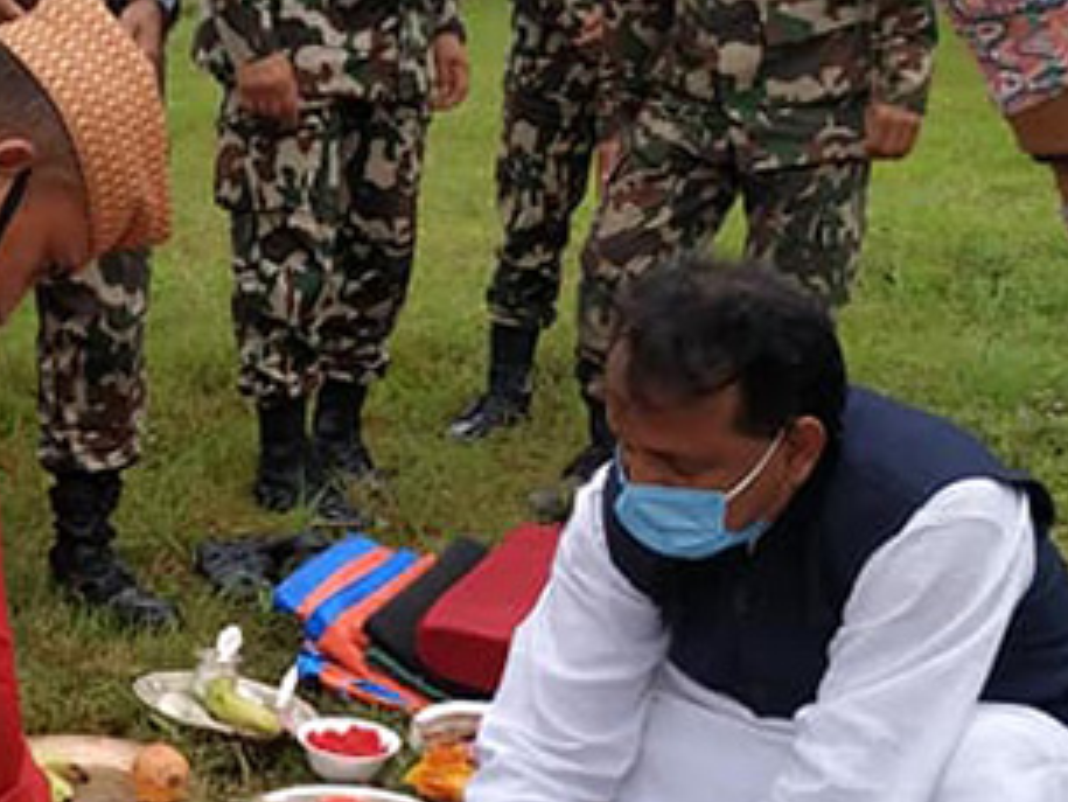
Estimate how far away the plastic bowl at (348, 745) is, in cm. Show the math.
Endpoints: (294, 740), (402, 743)
True span ≈ 18.6 cm
Apparent span = √((402 - 294)² + (743 - 740)²) = 108 px
Focal length ≈ 2070 px
Depth = focal length · true span / apparent span = 2070 · 18.6 / 108 = 356.5 cm
